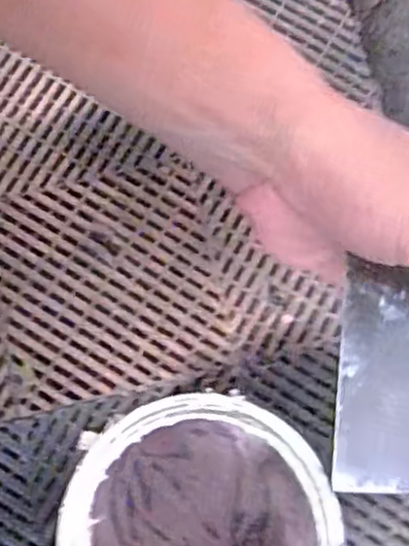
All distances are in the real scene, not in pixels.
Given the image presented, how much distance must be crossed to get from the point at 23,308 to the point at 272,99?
1.435ft

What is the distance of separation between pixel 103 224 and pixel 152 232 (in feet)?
0.152

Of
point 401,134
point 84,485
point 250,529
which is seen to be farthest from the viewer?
point 250,529

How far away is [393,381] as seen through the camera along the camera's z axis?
281mm

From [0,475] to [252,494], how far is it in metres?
0.217

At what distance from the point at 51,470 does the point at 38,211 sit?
0.763 ft

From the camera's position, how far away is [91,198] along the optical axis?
65.9 centimetres

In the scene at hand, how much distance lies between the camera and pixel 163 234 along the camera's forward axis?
65.7 centimetres

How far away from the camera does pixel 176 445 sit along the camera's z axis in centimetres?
63.1

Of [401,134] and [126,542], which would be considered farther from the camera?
[126,542]

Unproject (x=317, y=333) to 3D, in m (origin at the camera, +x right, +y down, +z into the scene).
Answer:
(0.102, 0.054, 0.656)

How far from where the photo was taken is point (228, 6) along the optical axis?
10.15 inches

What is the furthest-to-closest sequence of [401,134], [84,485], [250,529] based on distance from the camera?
[250,529] > [84,485] > [401,134]

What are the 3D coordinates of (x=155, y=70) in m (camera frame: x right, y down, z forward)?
(-0.019, -0.078, 0.262)

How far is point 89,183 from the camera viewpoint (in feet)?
2.168

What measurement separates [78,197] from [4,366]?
0.552ft

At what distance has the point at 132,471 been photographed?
2.067 ft

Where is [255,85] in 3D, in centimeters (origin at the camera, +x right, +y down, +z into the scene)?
(1.9, -7.1, 26.0)

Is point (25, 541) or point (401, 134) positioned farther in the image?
point (25, 541)

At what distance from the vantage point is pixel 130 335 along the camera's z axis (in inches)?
25.28

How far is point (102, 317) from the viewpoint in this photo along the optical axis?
0.642 meters

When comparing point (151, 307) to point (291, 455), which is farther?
point (151, 307)

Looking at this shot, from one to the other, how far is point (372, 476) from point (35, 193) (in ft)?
1.560
